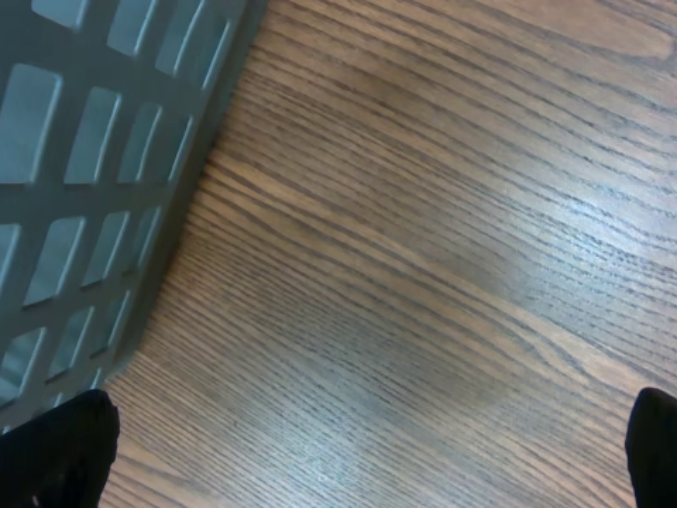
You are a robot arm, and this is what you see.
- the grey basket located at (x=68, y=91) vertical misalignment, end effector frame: Up: 6 cm
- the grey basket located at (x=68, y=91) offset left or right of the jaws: Left: 7 cm
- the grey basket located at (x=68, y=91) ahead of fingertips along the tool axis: 4 cm
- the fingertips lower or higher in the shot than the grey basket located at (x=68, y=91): Lower
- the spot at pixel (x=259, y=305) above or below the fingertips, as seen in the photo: Above
